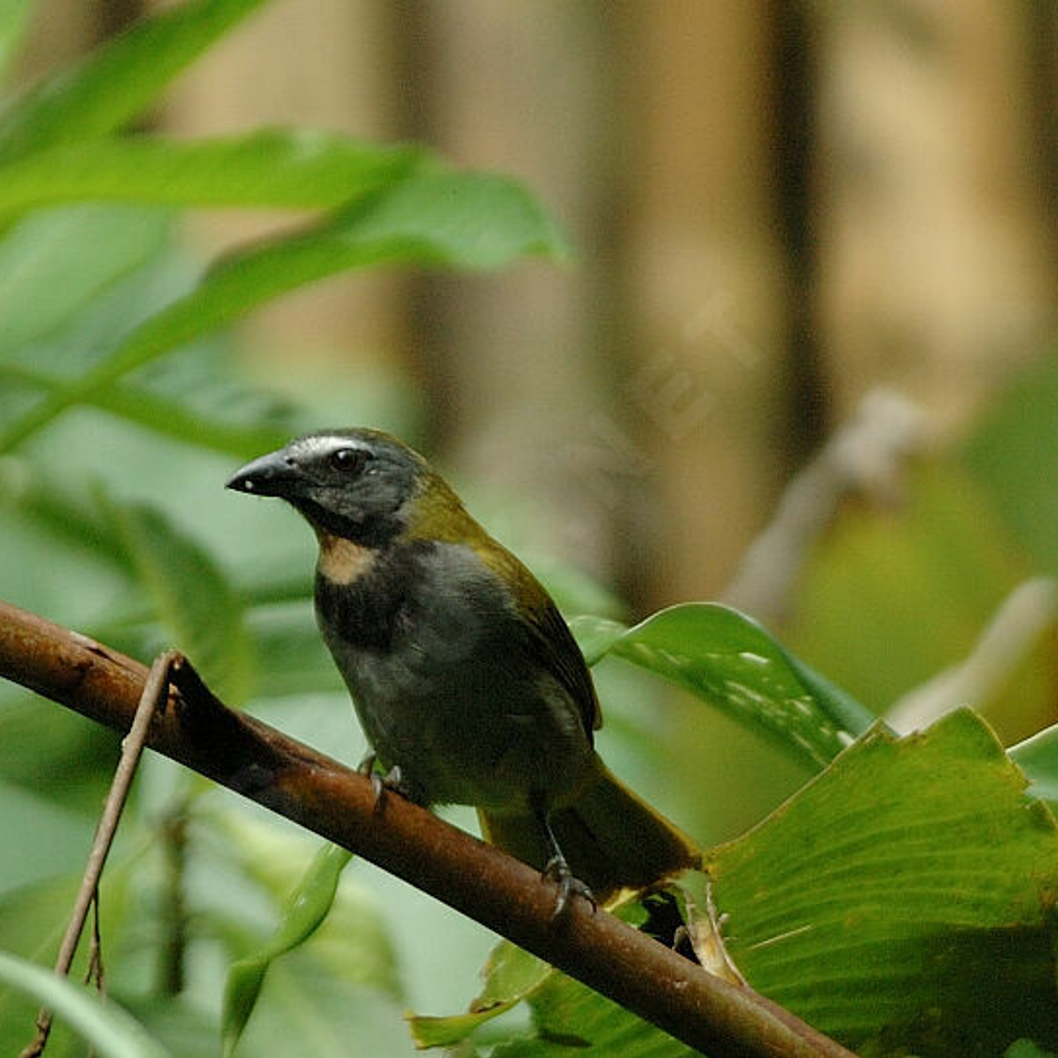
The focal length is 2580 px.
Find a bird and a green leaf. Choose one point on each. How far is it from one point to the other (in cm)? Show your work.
Bird: at (464, 667), depth ~ 76.6 cm
Green leaf: at (310, 258), depth ~ 79.5 cm
Difference across the image ~ 13.4 cm
Depth difference = 79.5 - 76.6 = 2.9 cm
Distance = sqrt(difference across the image**2 + depth difference**2) = sqrt(13.4**2 + 2.9**2) = 13.7 cm
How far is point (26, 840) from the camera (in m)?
0.983
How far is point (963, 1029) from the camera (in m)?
0.639
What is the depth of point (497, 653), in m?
0.768
